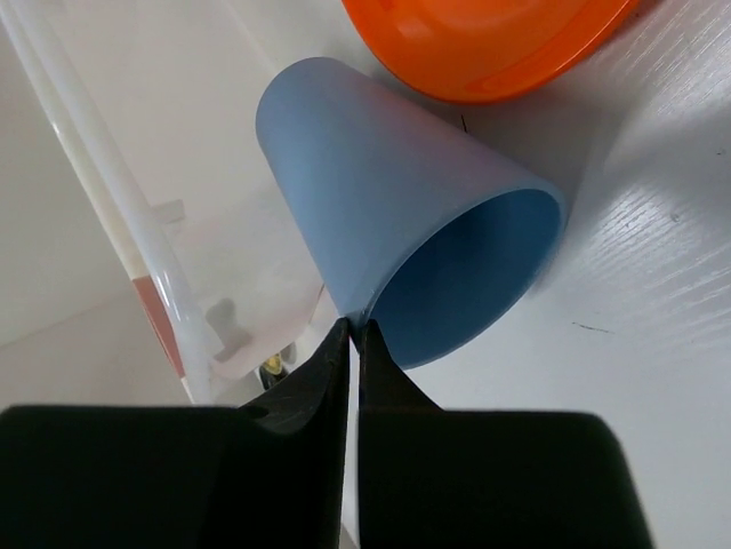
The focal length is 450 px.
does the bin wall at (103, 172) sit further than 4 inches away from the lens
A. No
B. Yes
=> B.
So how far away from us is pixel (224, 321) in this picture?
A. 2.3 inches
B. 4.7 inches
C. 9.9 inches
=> C.
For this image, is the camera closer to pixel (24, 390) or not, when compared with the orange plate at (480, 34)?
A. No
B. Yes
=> A.
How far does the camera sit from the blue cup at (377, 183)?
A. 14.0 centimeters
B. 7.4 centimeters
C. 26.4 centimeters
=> A.
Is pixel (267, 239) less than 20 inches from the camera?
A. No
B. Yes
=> B.
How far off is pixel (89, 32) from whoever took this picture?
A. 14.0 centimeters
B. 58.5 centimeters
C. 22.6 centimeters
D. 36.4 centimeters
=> C.
